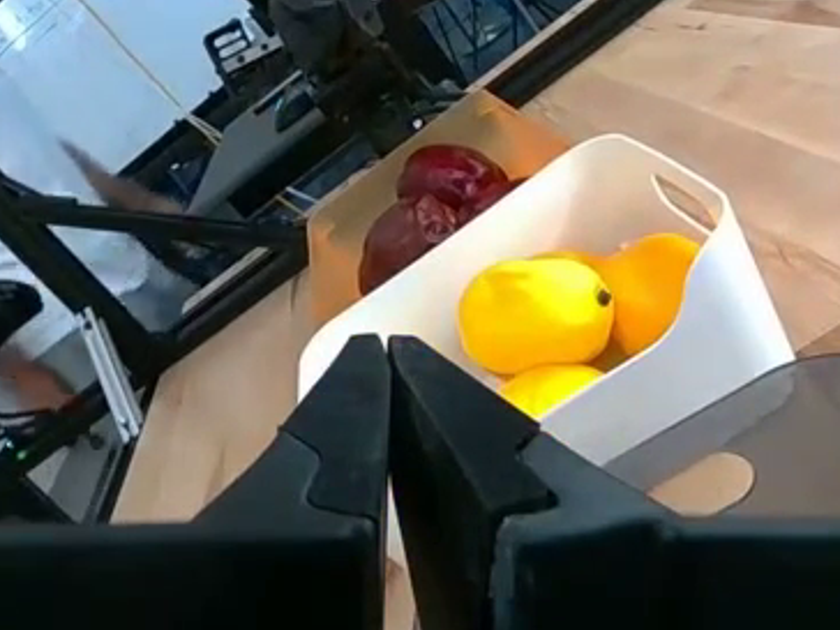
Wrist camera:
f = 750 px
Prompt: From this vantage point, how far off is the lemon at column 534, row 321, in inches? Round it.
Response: Around 12 inches.

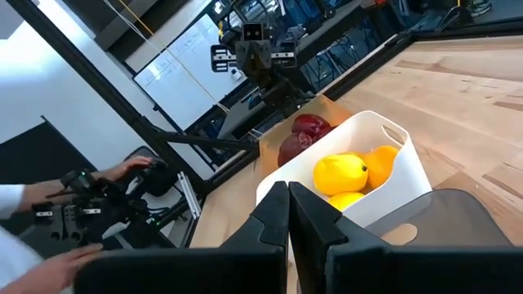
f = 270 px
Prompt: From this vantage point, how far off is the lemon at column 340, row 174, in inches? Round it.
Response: Around 12 inches.

